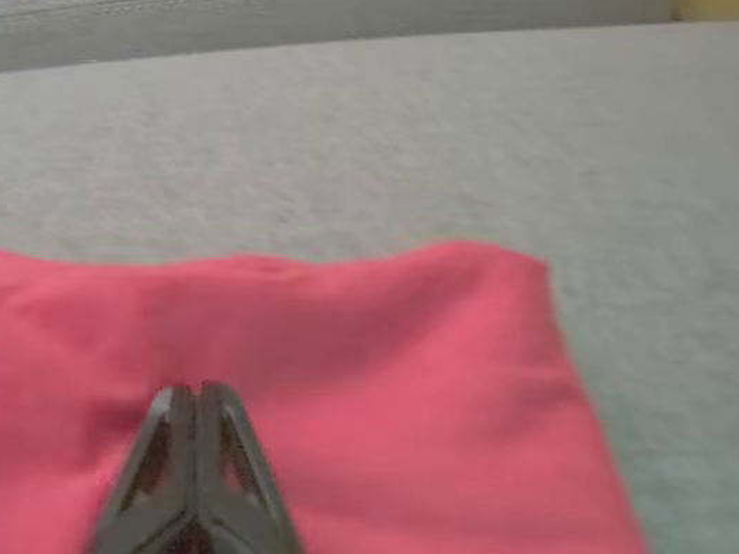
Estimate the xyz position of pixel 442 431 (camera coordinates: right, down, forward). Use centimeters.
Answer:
(1.1, 2.4, 10.9)

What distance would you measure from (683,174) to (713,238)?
0.029 meters

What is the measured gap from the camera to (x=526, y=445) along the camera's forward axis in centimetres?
10.9

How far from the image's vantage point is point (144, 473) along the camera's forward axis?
0.084 metres

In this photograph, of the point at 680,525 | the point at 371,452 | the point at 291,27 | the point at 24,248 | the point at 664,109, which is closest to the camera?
the point at 371,452

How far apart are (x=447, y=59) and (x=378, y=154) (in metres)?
0.080

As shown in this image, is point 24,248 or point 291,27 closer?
point 24,248

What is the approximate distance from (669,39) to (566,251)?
0.162 m

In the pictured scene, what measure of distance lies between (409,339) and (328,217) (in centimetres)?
6.7

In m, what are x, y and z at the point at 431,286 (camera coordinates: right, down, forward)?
(0.010, 0.002, 0.123)

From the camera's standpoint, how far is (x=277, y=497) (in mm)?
81

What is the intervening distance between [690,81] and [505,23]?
9.12 inches

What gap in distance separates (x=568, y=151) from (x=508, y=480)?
0.133m

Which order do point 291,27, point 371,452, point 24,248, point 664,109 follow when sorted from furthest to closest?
point 291,27
point 664,109
point 24,248
point 371,452

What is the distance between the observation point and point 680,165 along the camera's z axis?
214 millimetres

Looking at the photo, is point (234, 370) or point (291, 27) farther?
point (291, 27)

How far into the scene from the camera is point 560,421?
0.113 m

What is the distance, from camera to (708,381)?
0.151 m

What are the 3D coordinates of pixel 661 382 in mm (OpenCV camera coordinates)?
(55, 21, 149)

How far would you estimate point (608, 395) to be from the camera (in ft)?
0.476

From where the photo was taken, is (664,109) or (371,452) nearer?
(371,452)

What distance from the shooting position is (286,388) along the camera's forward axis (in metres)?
0.112

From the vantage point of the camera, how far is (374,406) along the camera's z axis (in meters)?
0.112
